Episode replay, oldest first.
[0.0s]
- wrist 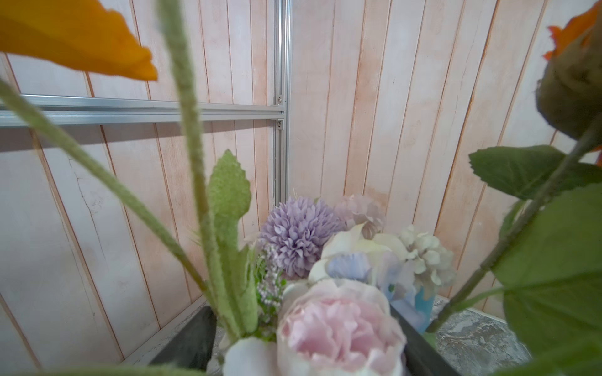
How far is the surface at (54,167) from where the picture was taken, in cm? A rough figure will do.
roughly 27 cm
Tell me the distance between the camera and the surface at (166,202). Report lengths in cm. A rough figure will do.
roughly 40 cm
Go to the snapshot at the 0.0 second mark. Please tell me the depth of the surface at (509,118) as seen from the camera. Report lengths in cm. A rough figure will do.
roughly 42 cm
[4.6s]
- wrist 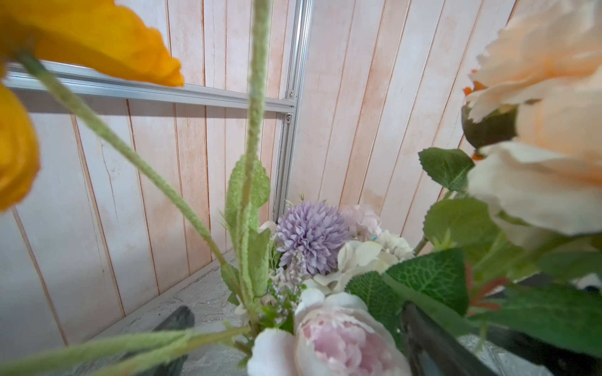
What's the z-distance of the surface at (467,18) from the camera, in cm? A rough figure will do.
roughly 44 cm
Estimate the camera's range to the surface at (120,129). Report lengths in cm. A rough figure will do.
roughly 33 cm
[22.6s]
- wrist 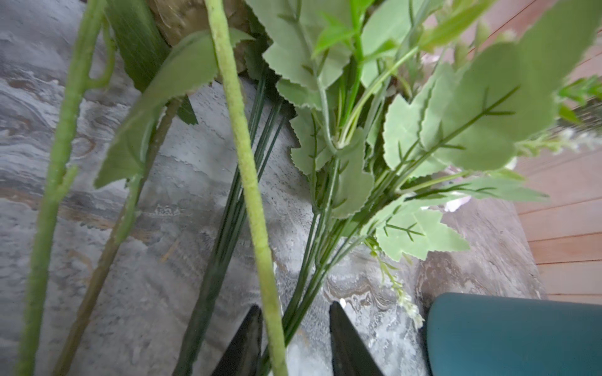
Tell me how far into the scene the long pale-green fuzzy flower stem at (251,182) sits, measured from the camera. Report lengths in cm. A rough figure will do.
roughly 8 cm
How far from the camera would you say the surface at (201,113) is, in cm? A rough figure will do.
roughly 15 cm
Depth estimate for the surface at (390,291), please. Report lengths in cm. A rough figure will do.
roughly 19 cm
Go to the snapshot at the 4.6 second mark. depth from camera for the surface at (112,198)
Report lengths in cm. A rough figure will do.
roughly 35 cm
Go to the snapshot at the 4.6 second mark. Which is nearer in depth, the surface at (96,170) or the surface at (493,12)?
the surface at (96,170)
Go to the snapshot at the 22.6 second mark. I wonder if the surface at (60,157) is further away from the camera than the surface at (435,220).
no
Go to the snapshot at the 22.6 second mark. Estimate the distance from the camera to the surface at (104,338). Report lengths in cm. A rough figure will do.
roughly 9 cm
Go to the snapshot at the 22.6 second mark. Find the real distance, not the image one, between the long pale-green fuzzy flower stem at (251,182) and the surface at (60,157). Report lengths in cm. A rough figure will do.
roughly 8 cm
